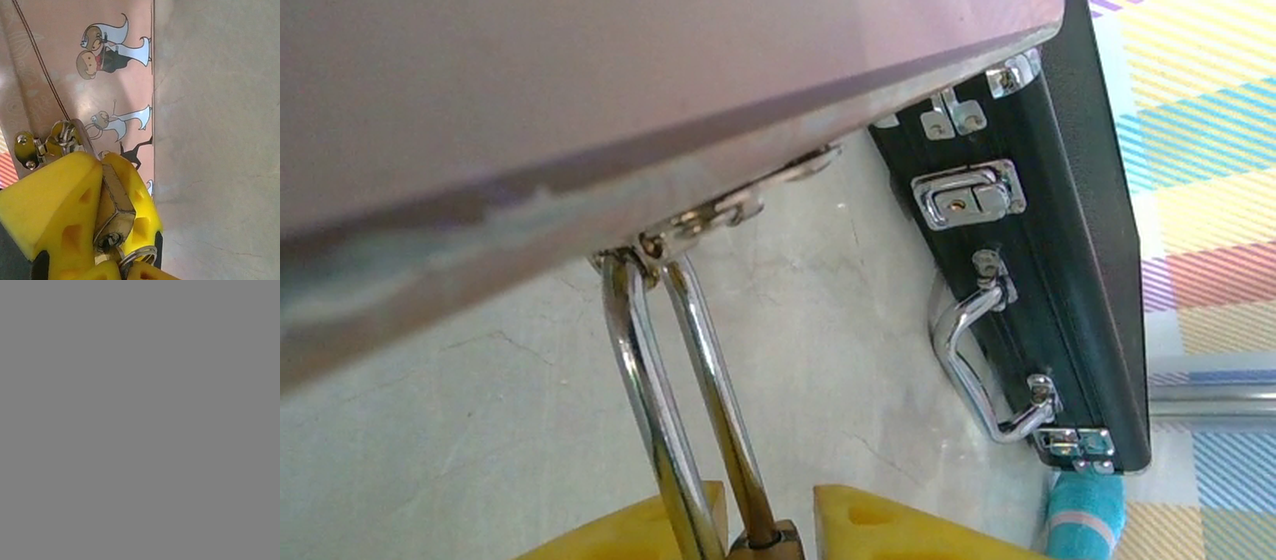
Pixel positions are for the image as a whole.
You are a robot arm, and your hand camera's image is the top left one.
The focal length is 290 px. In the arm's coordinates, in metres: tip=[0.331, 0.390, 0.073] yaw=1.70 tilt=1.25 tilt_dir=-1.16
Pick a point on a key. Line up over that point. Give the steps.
Key: pixel (140, 250)
Going straight down, the gripper lands at: (265, 231)
Error right in the image ≈ -0.011 m
Error up in the image ≈ -0.005 m
Image right, in the arm's axes = (cos(yaw), sin(yaw)) = (cos(1.70), sin(1.70)) = (-0.129, 0.992)
Image up, in the arm's axes = (-sin(yaw), cos(yaw)) = (-0.992, -0.129)
Move = error right × image right + error up × image up = -0.011 × (-0.129, 0.992) + (-0.005) × (-0.992, -0.129) = (0.006, -0.010) m
Goal = tip + move = (0.331, 0.390) + (0.006, -0.010) = (0.337, 0.380) m
Distance to move = √(0.006² + (-0.010)²) = 0.012 m
Lined up already (within 0.02 m)? 0.012 < 0.02, so yes
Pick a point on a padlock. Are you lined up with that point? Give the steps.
Padlock: pixel (116, 206)
Going straight down, the gripper lands at: (265, 231)
Error right in the image ≈ -0.017 m
Error up in the image ≈ 0.016 m
Image right, in the arm's axes = (cos(yaw), sin(yaw)) = (cos(1.70), sin(1.70)) = (-0.129, 0.992)
Image up, in the arm's axes = (-sin(yaw), cos(yaw)) = (-0.992, -0.129)
Move = error right × image right + error up × image up = -0.017 × (-0.129, 0.992) + 0.016 × (-0.992, -0.129) = (-0.014, -0.019) m
Goal = tip + move = (0.331, 0.390) + (-0.014, -0.019) = (0.317, 0.371) m
Distance to move = √((-0.014)² + (-0.019)²) = 0.024 m
Lined up (within 0.02 m)? 0.024 ≥ 0.02, so no
